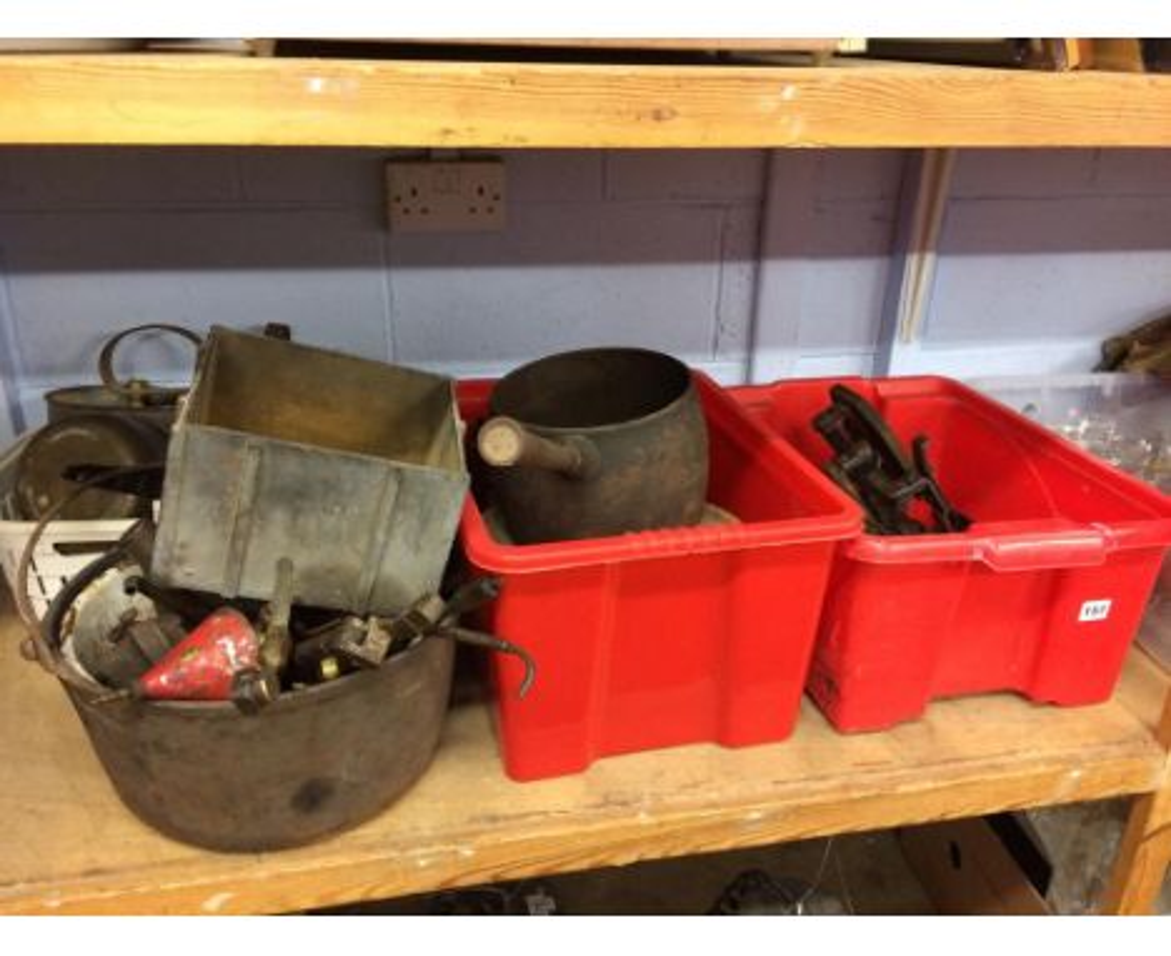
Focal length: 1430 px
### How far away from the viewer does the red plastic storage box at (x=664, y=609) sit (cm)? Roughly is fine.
Around 144 centimetres.

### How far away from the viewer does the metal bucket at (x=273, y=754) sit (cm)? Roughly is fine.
Around 130 centimetres.

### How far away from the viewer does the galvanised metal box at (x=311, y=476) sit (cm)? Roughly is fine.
Around 130 centimetres.

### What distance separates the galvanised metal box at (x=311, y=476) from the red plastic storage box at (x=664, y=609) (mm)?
That's roughly 380 millimetres.

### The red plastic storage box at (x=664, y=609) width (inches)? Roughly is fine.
Best guess: 16 inches.

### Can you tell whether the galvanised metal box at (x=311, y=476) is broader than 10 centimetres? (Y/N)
Y

